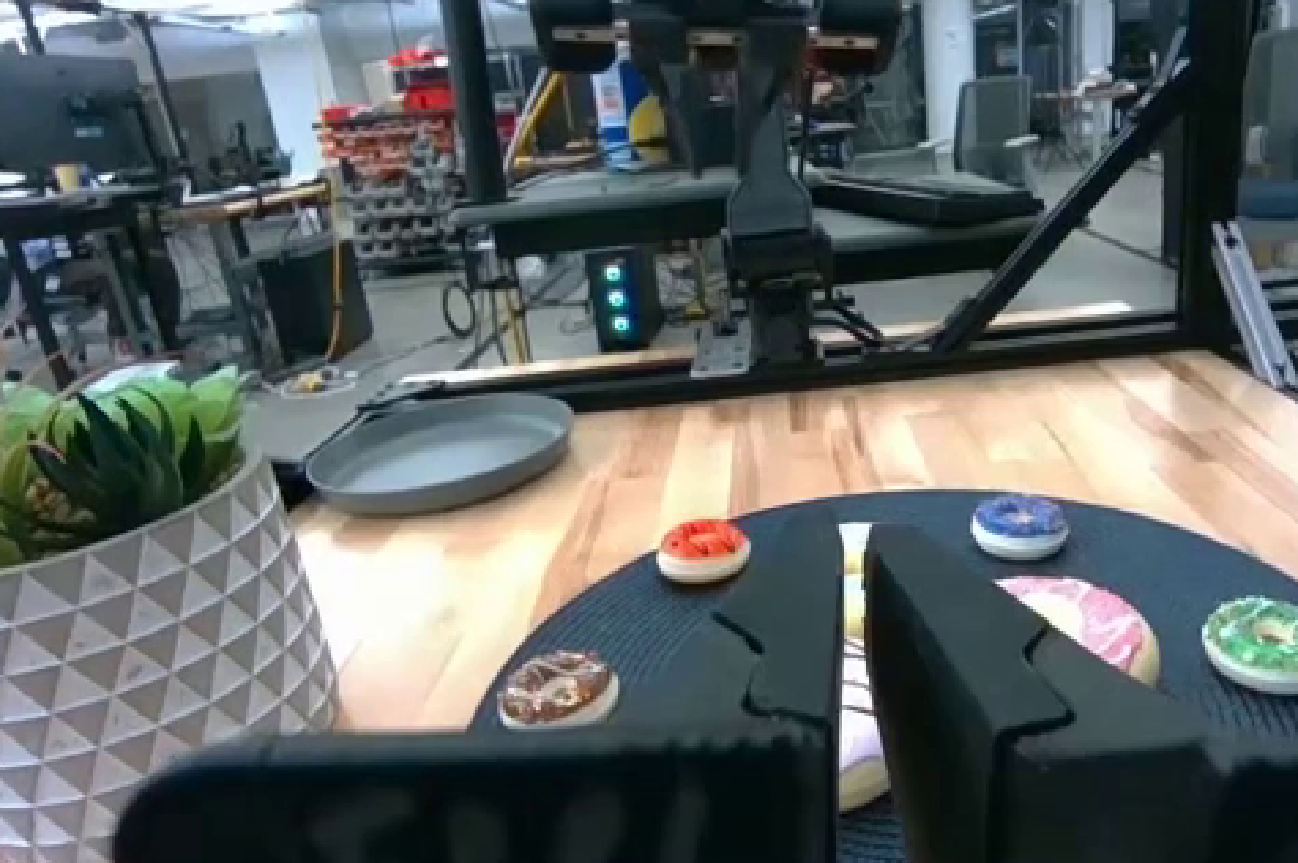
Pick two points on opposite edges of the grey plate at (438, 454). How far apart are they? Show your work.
True size ≈ 19.0 cm
Edges: (315, 486), (572, 422)
Apparent size = √((572 - 315)² + (486 - 422)²) = 265 px
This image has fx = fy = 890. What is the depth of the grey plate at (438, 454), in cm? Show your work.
Depth = focal length × true size / apparent size = 890 × 19.0 / 265 = 63.8 cm
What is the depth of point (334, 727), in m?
0.401
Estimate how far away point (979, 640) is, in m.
0.072
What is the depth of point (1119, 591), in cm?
43.6
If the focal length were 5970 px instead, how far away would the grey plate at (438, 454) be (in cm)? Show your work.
Depth = focal length × true size / apparent size = 5970 × 19.0 / 265 = 428.0 cm
